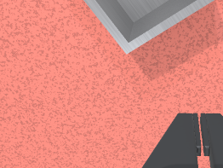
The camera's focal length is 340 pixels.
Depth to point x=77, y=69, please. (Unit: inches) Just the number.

13.0

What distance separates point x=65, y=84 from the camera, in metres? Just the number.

0.341

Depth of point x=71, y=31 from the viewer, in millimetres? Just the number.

311

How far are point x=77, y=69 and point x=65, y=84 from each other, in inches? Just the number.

0.8

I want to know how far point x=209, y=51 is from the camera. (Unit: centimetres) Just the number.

30.1

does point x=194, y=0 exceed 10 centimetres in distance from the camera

yes

